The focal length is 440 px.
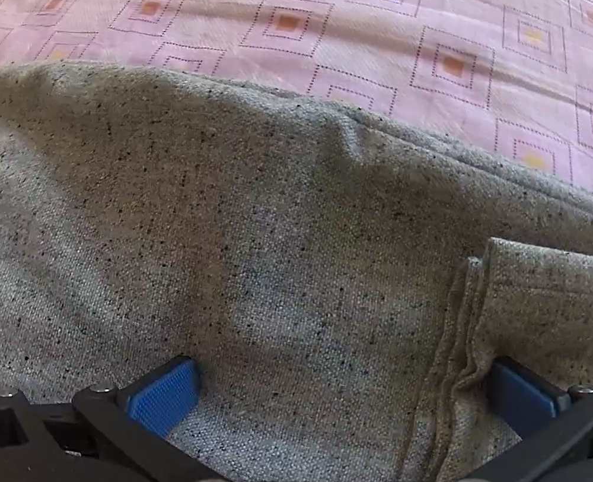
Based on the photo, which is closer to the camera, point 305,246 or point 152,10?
point 305,246

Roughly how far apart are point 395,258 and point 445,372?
0.135 ft

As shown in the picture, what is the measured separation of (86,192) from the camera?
0.525 ft

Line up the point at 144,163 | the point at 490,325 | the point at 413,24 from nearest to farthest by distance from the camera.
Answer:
1. the point at 490,325
2. the point at 144,163
3. the point at 413,24

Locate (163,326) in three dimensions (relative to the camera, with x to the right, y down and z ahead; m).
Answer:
(-0.046, 0.028, 0.145)

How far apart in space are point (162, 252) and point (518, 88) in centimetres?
18.1

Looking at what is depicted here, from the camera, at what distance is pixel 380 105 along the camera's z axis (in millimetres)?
189

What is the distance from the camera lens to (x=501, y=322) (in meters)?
0.125

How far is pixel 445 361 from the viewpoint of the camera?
0.437ft

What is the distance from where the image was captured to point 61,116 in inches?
6.66

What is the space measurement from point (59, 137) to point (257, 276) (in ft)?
0.358

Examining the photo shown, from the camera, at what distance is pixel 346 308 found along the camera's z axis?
5.56 inches

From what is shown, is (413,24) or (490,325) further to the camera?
(413,24)

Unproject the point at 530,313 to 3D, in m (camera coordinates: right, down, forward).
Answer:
(0.073, 0.022, 0.123)

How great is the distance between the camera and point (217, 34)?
211mm

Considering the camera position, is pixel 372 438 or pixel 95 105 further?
pixel 95 105

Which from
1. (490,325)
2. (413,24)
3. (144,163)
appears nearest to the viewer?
(490,325)

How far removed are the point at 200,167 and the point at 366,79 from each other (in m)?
0.092

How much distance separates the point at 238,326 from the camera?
0.141 m

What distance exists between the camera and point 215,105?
0.510 feet

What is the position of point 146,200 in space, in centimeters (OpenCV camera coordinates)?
(-5.5, -1.5, 15.5)

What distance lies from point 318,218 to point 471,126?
92 millimetres

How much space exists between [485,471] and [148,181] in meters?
0.141
